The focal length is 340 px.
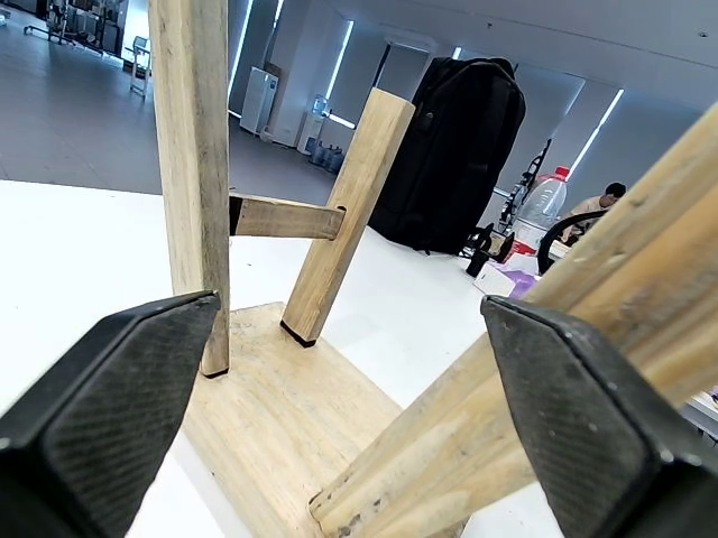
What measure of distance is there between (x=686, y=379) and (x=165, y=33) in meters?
0.194

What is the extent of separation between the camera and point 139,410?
0.214 feet

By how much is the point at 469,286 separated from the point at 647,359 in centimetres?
74.1

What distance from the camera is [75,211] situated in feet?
1.241

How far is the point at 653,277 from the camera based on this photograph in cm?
8.7

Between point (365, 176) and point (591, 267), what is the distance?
178 millimetres

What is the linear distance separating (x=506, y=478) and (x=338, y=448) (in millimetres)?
143

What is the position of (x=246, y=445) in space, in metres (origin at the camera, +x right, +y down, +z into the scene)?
(-0.069, 0.098, 0.209)

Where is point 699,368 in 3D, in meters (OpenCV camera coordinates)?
(0.083, 0.020, 0.083)

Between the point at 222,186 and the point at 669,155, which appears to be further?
the point at 222,186

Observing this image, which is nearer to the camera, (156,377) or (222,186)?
(156,377)

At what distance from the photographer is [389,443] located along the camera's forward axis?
5.45 inches

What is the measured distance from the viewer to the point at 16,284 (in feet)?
0.855

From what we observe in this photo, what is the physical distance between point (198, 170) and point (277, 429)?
0.165m

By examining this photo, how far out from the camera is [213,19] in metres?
0.123

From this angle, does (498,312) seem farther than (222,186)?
No

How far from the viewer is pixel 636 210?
8.6 cm

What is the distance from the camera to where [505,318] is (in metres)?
0.084

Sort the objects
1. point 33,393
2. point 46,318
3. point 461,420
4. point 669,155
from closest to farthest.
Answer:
point 33,393 < point 669,155 < point 461,420 < point 46,318

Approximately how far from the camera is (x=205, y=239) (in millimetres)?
159

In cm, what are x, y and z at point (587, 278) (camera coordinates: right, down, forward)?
(5.8, -0.2, 8.7)

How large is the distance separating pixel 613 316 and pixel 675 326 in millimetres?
16

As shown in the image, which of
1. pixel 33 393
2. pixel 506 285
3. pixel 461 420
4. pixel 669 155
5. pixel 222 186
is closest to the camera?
pixel 33 393
